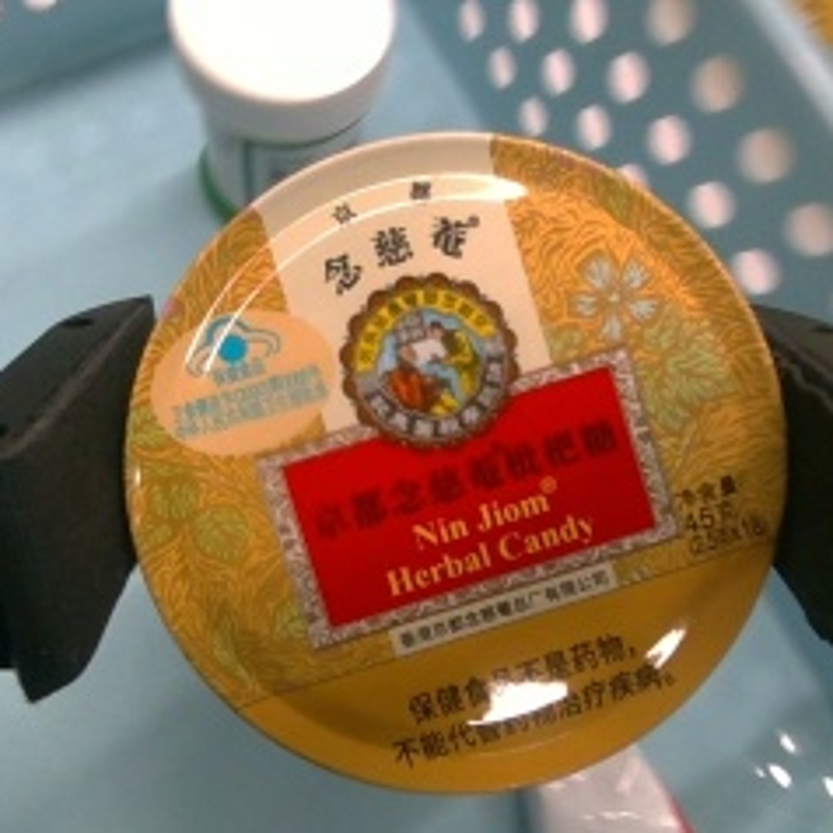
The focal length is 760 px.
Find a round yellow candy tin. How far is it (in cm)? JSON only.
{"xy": [456, 432], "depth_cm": 7.1}
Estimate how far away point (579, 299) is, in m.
0.072
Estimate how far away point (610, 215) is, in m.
0.072
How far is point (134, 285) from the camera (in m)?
0.179
